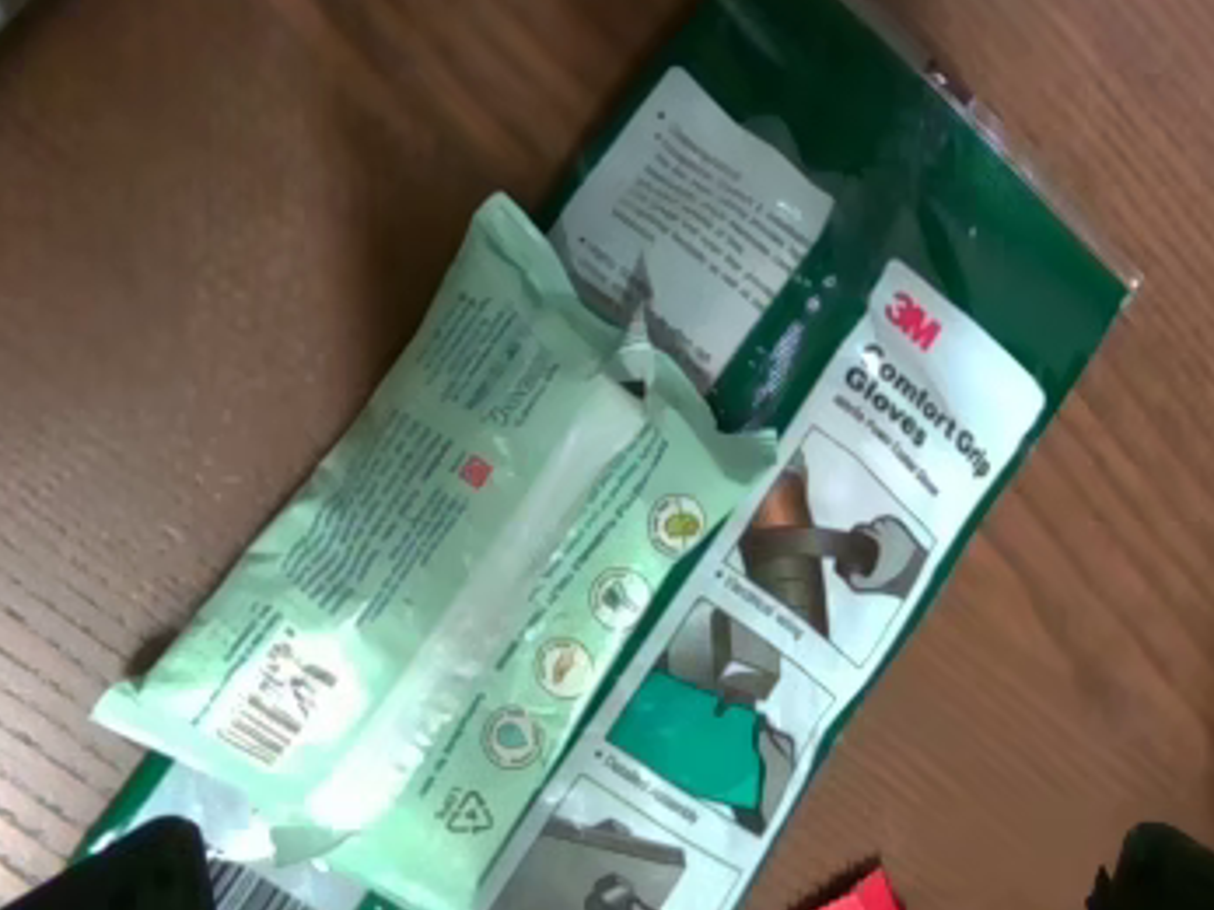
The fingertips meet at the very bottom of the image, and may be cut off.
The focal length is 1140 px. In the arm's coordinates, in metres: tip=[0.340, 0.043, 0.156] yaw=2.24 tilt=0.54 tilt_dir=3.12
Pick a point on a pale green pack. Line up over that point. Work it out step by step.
Pale green pack: at (372, 687)
Going straight down, the gripper lands at: (397, 626)
Offset right in the image ≈ -0.004 m
Offset up in the image ≈ -0.012 m
Image right, in the arm's axes = (cos(yaw), sin(yaw)) = (cos(2.24), sin(2.24)) = (-0.620, 0.784)
Image up, in the arm's axes = (-sin(yaw), cos(yaw)) = (-0.784, -0.620)
Move = offset right · image right + offset up · image up = -0.004 · (-0.620, 0.784) + (-0.012) · (-0.784, -0.620) = (0.012, 0.004) m
New position = tip + move = (0.340, 0.043) + (0.012, 0.004) = (0.352, 0.047) m
Length of the move = √(0.012² + 0.004²) = 0.013 m
Lined up before moving (within 0.02 m)? 0.013 < 0.02, so yes
